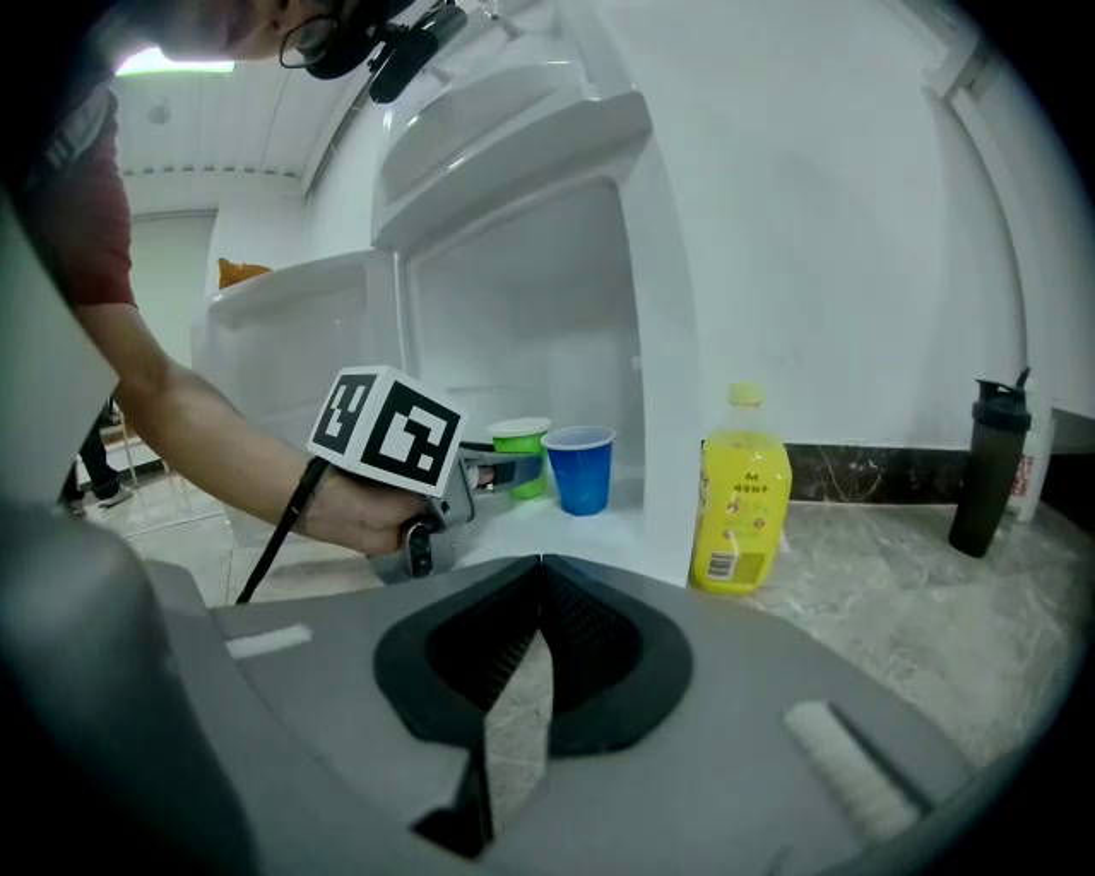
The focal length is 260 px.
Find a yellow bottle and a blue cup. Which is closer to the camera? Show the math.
Yellow bottle: pixel (746, 469), depth ≈ 18.9 cm
Blue cup: pixel (579, 452), depth ≈ 23.8 cm
Depths: 18.9 < 23.8
Closer: yellow bottle
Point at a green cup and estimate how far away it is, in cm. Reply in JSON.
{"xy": [515, 437], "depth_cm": 28.1}
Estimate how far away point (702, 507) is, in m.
0.214
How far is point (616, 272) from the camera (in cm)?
29.7
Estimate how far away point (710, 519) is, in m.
0.208
